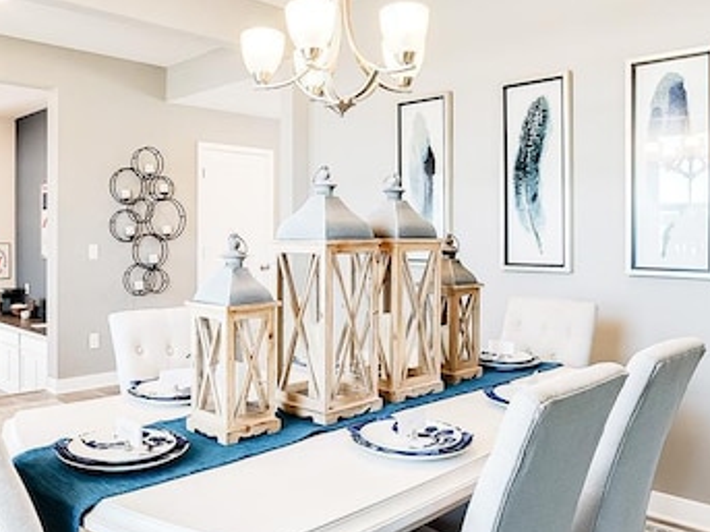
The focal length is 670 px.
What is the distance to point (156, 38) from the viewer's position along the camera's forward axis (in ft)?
15.4

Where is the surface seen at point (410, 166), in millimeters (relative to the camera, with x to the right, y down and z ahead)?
(311, -573, 3850)

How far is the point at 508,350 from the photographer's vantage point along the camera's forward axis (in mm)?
2480

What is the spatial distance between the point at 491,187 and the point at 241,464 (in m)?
2.45

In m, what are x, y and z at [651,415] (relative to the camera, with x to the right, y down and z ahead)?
(0.69, 0.35, 1.64)

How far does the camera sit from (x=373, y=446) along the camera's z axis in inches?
60.5

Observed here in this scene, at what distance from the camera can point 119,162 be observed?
537 centimetres

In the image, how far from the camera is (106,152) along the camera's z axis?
17.3 feet

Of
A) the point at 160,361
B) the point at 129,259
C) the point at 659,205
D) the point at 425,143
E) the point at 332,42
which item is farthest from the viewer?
the point at 129,259

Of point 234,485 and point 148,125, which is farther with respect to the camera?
point 148,125

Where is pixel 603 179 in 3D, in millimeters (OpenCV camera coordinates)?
(1130, -403, 3152)

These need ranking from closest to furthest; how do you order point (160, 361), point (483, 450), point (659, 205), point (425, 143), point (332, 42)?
point (483, 450)
point (332, 42)
point (160, 361)
point (659, 205)
point (425, 143)

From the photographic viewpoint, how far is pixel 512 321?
2.96 metres

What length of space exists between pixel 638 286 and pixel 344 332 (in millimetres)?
1824

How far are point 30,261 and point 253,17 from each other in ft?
12.0

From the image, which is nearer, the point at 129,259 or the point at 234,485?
the point at 234,485

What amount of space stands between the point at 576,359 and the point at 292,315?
147 centimetres

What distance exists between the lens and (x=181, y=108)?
18.9 ft

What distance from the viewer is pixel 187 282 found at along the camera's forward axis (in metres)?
5.91

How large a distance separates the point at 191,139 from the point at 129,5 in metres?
2.53

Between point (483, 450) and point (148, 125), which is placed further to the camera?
point (148, 125)

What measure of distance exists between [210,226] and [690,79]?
14.0 feet

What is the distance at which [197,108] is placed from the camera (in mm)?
5899
